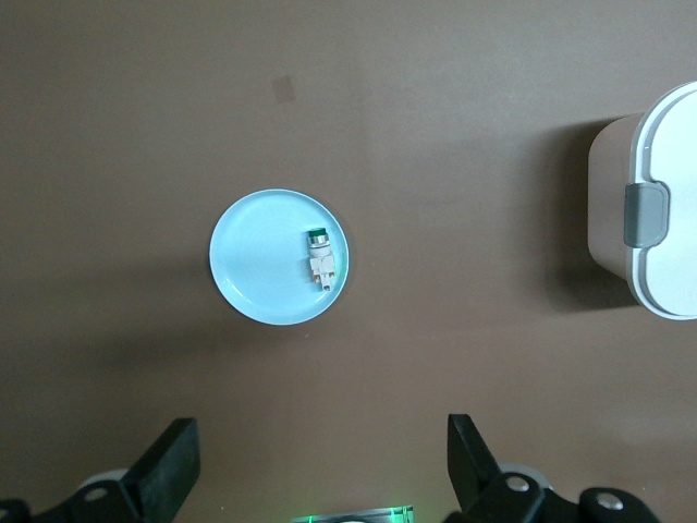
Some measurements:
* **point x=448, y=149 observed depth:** 54.4 cm
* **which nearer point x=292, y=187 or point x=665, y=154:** point x=665, y=154
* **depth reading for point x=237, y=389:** 62.1 cm
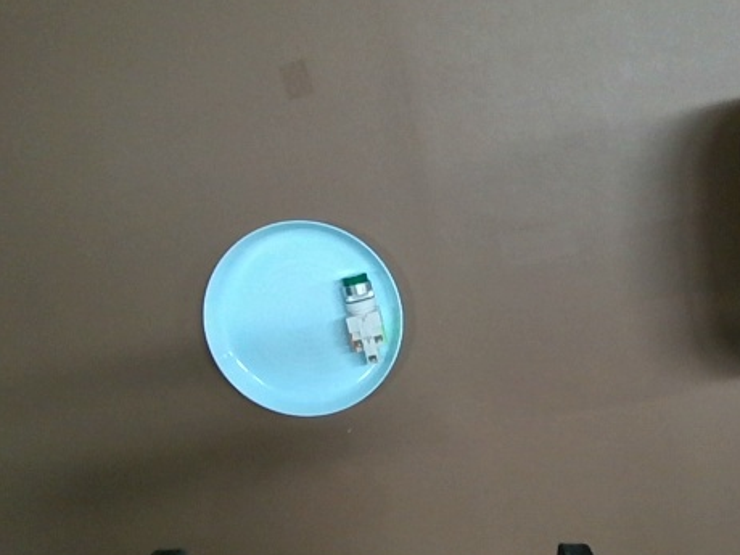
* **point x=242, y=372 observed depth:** 60.2 cm
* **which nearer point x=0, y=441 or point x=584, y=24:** point x=584, y=24
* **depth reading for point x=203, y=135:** 58.1 cm
